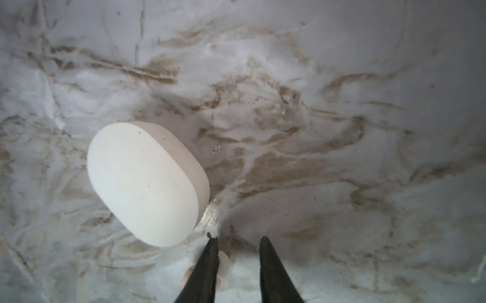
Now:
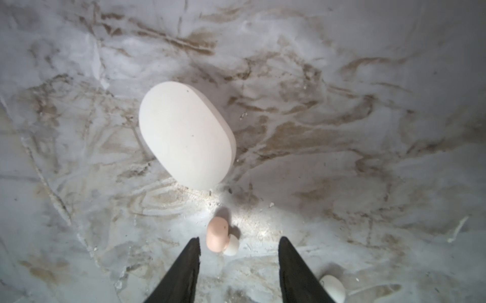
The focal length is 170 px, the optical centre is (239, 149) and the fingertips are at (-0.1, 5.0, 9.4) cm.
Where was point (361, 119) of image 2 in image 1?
[351, 144]
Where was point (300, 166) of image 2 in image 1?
[286, 203]
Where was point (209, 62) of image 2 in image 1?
[172, 92]
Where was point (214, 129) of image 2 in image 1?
[173, 176]
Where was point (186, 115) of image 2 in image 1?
[140, 161]
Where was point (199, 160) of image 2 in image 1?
[159, 212]
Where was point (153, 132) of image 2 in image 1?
[104, 184]
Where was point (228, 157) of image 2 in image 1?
[194, 206]
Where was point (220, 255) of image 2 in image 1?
out of view
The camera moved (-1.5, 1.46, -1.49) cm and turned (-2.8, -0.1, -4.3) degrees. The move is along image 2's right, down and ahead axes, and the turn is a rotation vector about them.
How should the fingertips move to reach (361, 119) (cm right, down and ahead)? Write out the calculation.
Match in image 1: (351, 144)
Lens distortion: small
Corrected for the turn = (351, 144) rotated by (2.8, 0.1, 4.3) degrees = (352, 144)
Disparity in y = 144 − 119 = 25 px
Pixels from centre = 144 − 149 = -5 px
Depth = (focal length × move down − pixels from centre × move ahead) ÷ disparity = (170 × 1.46 − (-5) × (-1.49)) ÷ 25 = (248.2 − 7.45) ÷ 25 = 240.75 ÷ 25 = 9.6 cm
Right of the camera = (x − centre x) × depth ÷ focal length = (361 − 239) × 9.6 ÷ 170 = 6.9 cm
Down from the camera = (y − centre y) × depth ÷ focal length = (119 − 149) × 9.6 ÷ 170 = -1.7 cm
Offset = (right, down, depth) − fingertips = (6.9, -1.7, 9.6) − (-0.1, 5.0, 9.4) = (7.0, -6.7, 0.2) cm
If I closed now, would that point be between the fingertips? no
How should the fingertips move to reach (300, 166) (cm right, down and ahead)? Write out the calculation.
Match in image 1: (286, 203)
Lens distortion: small
Corrected for the turn = (286, 203) rotated by (2.8, 0.1, 4.3) degrees = (282, 197)
Disparity in y = 197 − 166 = 31 px
Pixels from centre = 197 − 149 = 48 px
Depth = (focal length × move down − pixels from centre × move ahead) ÷ disparity = (170 × 1.46 − 48 × (-1.49)) ÷ 31 = (248.2 − (-71.52)) ÷ 31 = 319.72 ÷ 31 = 10.3 cm
Right of the camera = (x − centre x) × depth ÷ focal length = (300 − 239) × 10.3 ÷ 170 = 3.7 cm
Down from the camera = (y − centre y) × depth ÷ focal length = (166 − 149) × 10.3 ÷ 170 = 1.0 cm
Offset = (right, down, depth) − fingertips = (3.7, 1.0, 10.3) − (-0.1, 5.0, 9.4) = (3.8, -4.0, 0.9) cm
If I closed now, would that point be between the fingertips? no
